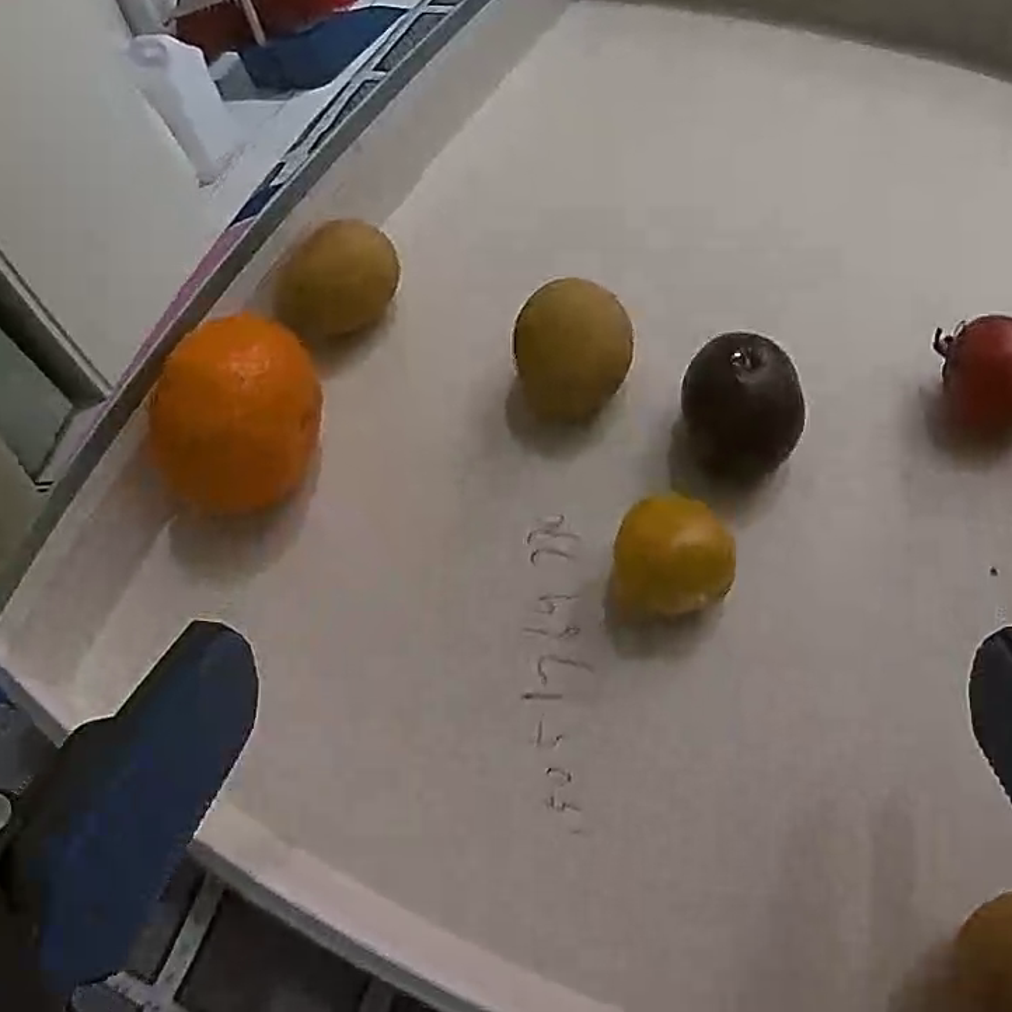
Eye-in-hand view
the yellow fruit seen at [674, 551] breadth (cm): 2.1
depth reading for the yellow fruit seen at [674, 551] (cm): 14.4
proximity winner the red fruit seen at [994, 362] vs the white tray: white tray
